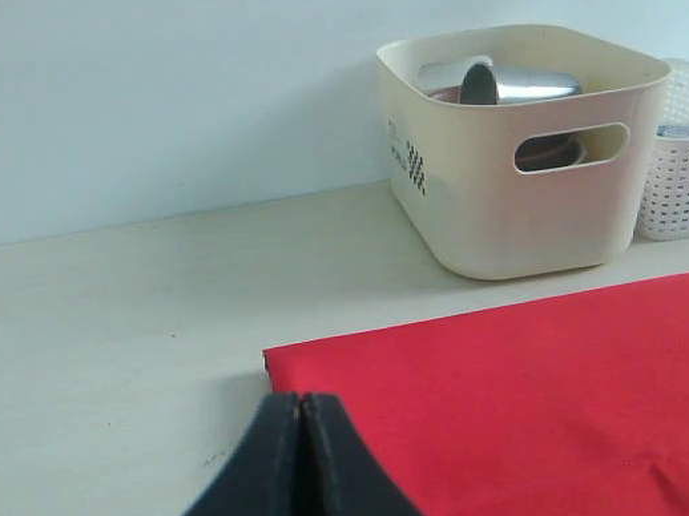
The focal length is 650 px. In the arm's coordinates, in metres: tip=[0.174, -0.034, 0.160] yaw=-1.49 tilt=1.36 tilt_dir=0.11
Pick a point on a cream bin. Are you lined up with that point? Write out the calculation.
Cream bin: pixel (502, 201)
Going straight down, the gripper lands: below the picture
Offset right in the picture ~ 0.126 m
Offset up in the picture ~ 0.333 m
Picture right, in the arm's axes = (cos(yaw), sin(yaw)) = (cos(-1.49), sin(-1.49)) = (0.081, -0.997)
Picture up, in the arm's axes = (-sin(yaw), cos(yaw)) = (0.997, 0.081)
Move = offset right * picture right + offset up * picture up = 0.126 * (0.081, -0.997) + 0.333 * (0.997, 0.081) = (0.342, -0.099) m
New position = tip + move = (0.174, -0.034) + (0.342, -0.099) = (0.516, -0.133) m
Distance to move = sqrt(0.342**2 + (-0.099)**2) = 0.356 m
Lined up (within 0.02 m)? 0.356 >= 0.02, so no
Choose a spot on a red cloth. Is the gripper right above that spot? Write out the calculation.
Red cloth: pixel (542, 403)
Going straight down, the gripper lands: below the picture
Offset right in the picture ~ 0.115 m
Offset up in the picture ~ 0.191 m
Picture right, in the arm's axes = (cos(yaw), sin(yaw)) = (cos(-1.49), sin(-1.49)) = (0.081, -0.997)
Picture up, in the arm's axes = (-sin(yaw), cos(yaw)) = (0.997, 0.081)
Move = offset right * picture right + offset up * picture up = 0.115 * (0.081, -0.997) + 0.191 * (0.997, 0.081) = (0.200, -0.099) m
New position = tip + move = (0.174, -0.034) + (0.200, -0.099) = (0.374, -0.133) m
Distance to move = sqrt(0.200**2 + (-0.099)**2) = 0.223 m
Lined up (within 0.02 m)? 0.223 >= 0.02, so no
